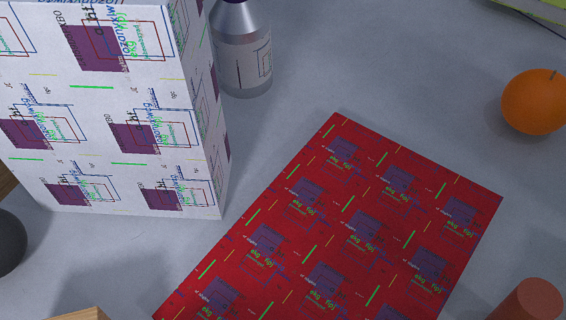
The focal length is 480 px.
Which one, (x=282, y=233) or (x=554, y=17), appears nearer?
(x=282, y=233)

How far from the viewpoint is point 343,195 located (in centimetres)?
40.0

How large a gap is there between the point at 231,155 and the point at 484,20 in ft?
1.113

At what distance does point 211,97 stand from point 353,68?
0.708 ft

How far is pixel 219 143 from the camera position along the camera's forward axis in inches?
14.79

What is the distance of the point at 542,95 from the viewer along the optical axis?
0.408 metres

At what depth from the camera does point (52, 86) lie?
28.4 centimetres

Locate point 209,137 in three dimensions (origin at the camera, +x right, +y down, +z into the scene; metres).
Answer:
(-0.053, -0.016, 0.339)

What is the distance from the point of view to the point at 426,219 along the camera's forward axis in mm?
384

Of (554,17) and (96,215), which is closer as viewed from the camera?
(96,215)

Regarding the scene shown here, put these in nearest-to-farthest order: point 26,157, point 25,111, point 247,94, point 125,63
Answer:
point 125,63, point 25,111, point 26,157, point 247,94

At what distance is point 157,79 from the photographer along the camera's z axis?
272mm

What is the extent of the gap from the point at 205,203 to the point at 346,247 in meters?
0.117

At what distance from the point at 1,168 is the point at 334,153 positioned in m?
1.075

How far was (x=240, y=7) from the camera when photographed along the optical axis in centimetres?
41.3

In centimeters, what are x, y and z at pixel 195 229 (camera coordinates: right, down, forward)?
(-7.3, 5.8, 39.8)

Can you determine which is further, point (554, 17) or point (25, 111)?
point (554, 17)

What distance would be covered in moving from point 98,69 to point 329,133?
22.7cm

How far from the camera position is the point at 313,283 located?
0.354m

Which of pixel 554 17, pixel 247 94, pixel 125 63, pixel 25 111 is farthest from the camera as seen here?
pixel 554 17

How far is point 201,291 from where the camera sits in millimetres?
353

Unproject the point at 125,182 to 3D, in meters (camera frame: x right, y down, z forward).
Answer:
(-0.120, 0.017, 0.365)

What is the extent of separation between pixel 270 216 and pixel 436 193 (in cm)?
14.0
